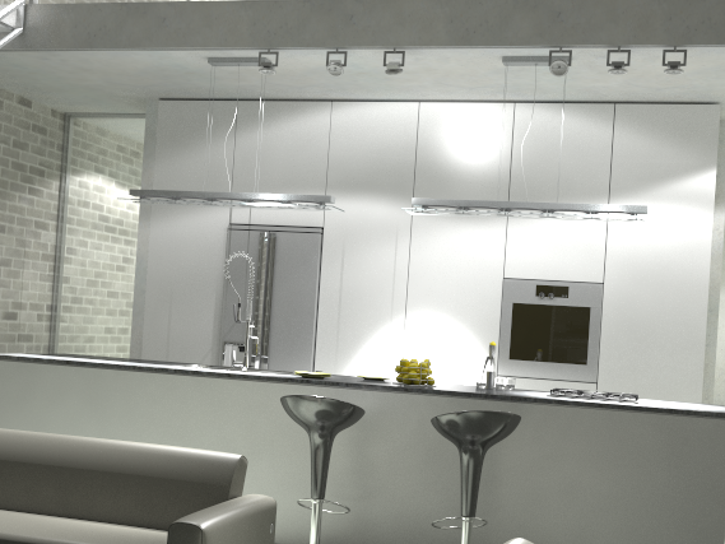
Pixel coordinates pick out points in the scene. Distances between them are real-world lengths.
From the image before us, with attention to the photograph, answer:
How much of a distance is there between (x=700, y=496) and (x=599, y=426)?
620mm

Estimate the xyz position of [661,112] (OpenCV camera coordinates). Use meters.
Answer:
(2.07, -1.10, 7.91)

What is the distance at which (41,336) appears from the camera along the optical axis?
963cm

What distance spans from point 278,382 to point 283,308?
2010 millimetres

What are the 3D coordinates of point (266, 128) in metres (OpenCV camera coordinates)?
(-0.73, -1.10, 8.67)

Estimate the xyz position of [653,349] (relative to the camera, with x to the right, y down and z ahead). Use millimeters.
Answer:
(2001, 538, 7816)

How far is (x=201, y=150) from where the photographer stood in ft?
28.8

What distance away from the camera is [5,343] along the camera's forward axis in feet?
29.9

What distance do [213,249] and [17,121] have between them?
6.54 feet

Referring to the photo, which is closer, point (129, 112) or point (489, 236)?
point (489, 236)

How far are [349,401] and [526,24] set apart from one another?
7.96 feet

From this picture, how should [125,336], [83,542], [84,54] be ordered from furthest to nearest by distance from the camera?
[125,336], [84,54], [83,542]

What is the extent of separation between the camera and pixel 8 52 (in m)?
7.69

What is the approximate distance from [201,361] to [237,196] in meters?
1.83

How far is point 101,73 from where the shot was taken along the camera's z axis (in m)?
8.15

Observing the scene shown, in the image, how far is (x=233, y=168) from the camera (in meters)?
8.71

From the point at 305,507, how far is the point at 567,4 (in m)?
3.24

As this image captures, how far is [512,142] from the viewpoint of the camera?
8.17 m

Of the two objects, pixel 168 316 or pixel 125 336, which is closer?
pixel 168 316

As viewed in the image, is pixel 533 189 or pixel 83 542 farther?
pixel 533 189

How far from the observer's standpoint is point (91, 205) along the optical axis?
383 inches

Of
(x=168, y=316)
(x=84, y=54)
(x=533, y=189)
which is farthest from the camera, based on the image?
(x=168, y=316)

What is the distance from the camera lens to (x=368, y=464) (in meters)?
6.34
